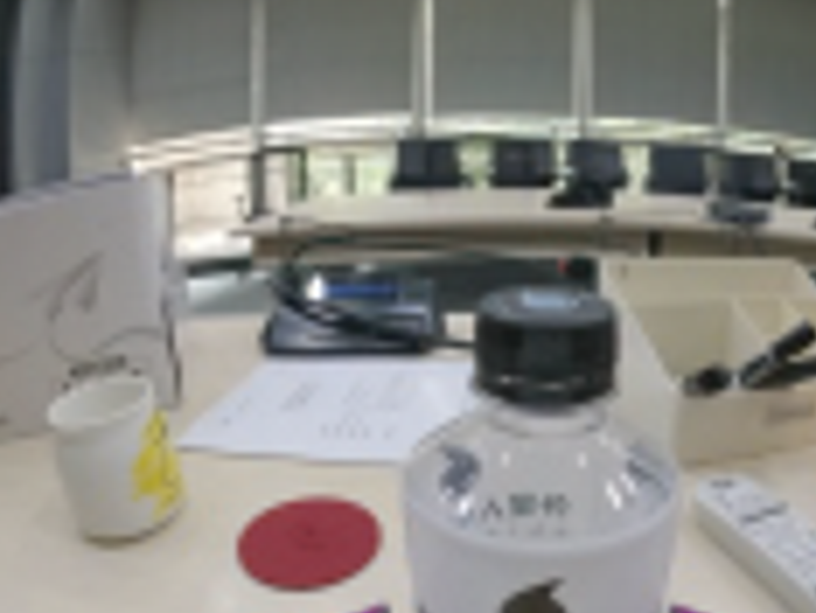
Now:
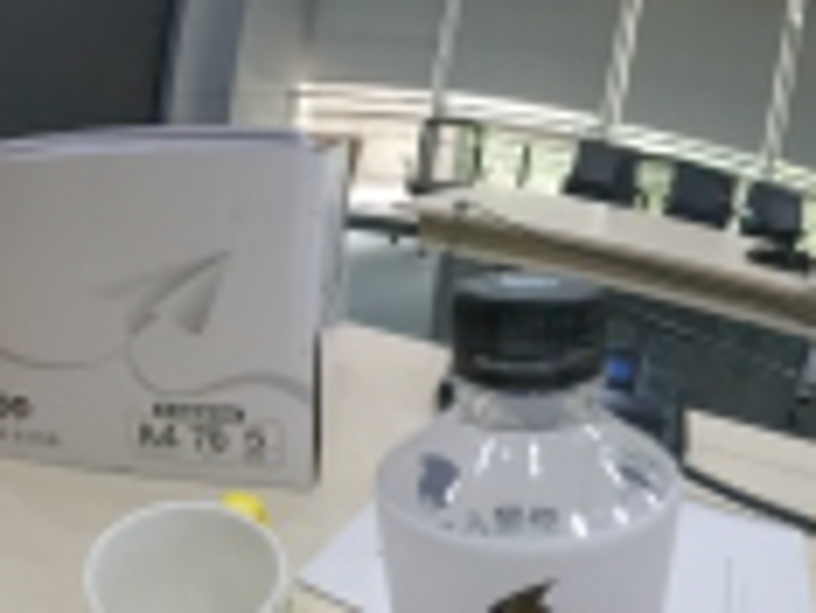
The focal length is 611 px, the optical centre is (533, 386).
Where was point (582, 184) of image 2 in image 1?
[407, 180]
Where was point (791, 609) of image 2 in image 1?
hidden
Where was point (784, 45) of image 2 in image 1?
[578, 6]
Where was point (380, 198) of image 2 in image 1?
[220, 237]
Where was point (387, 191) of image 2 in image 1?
[225, 228]
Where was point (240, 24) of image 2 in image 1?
[67, 103]
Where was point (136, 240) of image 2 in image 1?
[44, 258]
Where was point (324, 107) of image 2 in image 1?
[155, 165]
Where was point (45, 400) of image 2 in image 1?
out of view
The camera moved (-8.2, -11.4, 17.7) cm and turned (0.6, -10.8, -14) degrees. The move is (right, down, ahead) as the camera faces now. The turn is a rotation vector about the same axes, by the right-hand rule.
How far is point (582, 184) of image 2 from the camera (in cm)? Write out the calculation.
In image 1: (407, 180)
Lens distortion: too large to triangulate
Depth by eye ≈ 435.7 cm
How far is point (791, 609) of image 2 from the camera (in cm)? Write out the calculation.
In image 1: hidden, so can't triangulate
Depth by eye ≈ 34.6 cm
